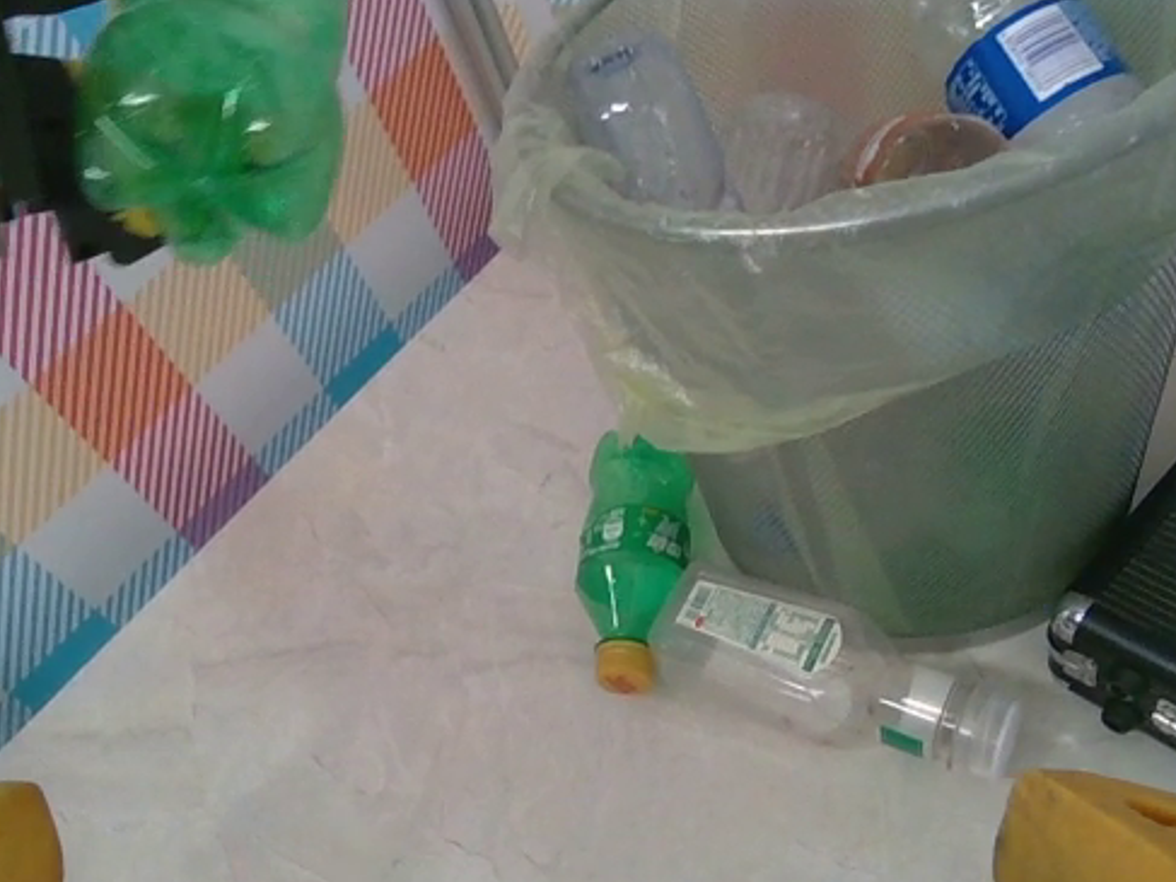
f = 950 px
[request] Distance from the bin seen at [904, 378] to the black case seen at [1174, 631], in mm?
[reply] 173 millimeters
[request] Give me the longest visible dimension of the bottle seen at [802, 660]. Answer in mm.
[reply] 160 millimeters
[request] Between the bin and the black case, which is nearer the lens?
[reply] The bin
